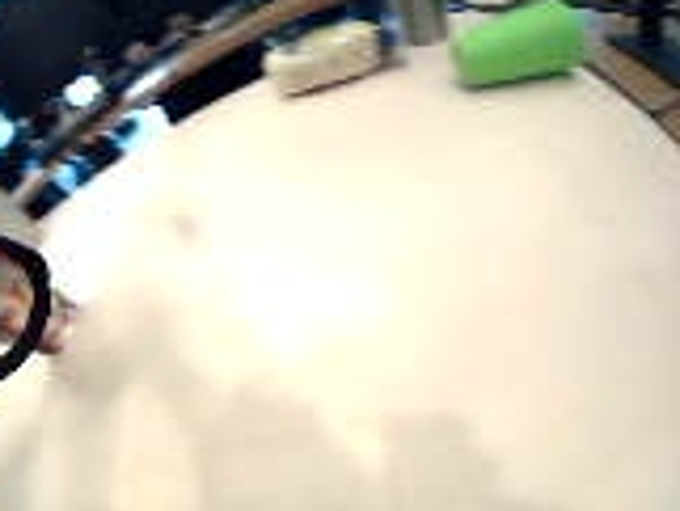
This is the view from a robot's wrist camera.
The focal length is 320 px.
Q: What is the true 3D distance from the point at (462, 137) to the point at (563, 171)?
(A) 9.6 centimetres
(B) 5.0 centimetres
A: (A) 9.6 centimetres
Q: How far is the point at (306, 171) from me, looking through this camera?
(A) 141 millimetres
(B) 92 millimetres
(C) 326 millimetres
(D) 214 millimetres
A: (C) 326 millimetres
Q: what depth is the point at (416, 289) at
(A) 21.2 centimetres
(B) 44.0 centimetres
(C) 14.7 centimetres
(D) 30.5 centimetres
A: (A) 21.2 centimetres
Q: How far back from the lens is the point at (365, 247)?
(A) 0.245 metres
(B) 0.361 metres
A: (A) 0.245 metres
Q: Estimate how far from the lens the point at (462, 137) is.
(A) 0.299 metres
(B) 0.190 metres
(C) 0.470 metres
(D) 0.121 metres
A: (A) 0.299 metres
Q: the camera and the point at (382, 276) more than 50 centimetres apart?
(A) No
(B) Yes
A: (A) No
